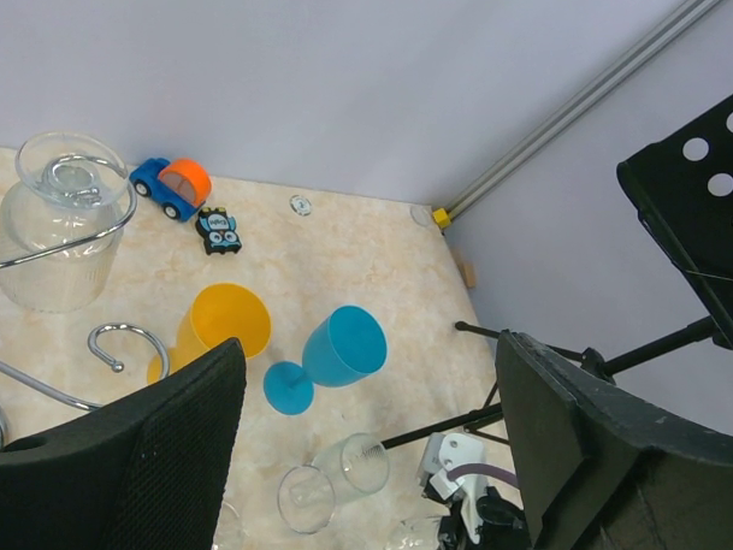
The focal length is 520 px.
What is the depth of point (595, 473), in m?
0.084
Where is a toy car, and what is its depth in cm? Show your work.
Position in the image: (172, 182)
Edges: (146, 161), (201, 204)
Span in the image = sqrt((201 - 146)^2 + (204 - 161)^2) = 70 px
Actual span ≈ 10.0 cm
Distance from the camera = focal length * actual span / span in the image = 520 * 10.0 / 70 = 74.3 cm
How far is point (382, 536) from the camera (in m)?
0.677
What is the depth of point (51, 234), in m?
0.287
